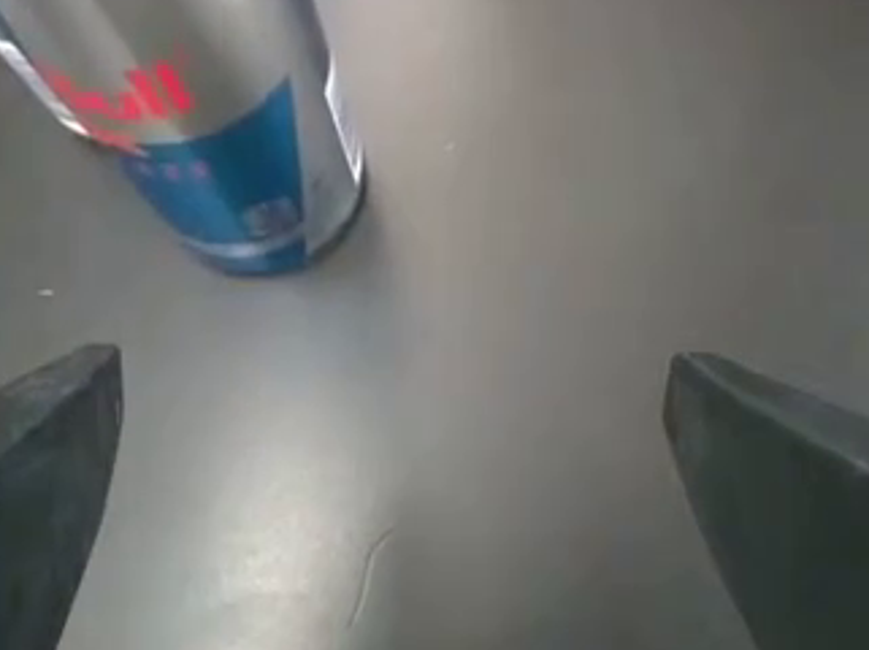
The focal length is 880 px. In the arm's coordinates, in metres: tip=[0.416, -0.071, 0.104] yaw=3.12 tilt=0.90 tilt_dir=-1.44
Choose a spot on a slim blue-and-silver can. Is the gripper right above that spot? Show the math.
Slim blue-and-silver can: pixel (134, 17)
Spot straight below the gripper: (447, 543)
Gap right in the image ≈ -0.035 m
Gap up in the image ≈ 0.056 m
Image right, in the arm's axes = (cos(yaw), sin(yaw)) = (cos(3.12), sin(3.12)) = (-1.000, 0.022)
Image up, in the arm's axes = (-sin(yaw), cos(yaw)) = (-0.022, -1.000)
Move = gap right × image right + gap up × image up = -0.035 × (-1.000, 0.022) + 0.056 × (-0.022, -1.000) = (0.034, -0.057) m
New position = tip + move = (0.416, -0.071) + (0.034, -0.057) = (0.450, -0.128) m
Length of the move = √(0.034² + (-0.057)²) = 0.066 m
Lined up (within 0.02 m)? 0.066 ≥ 0.02, so no
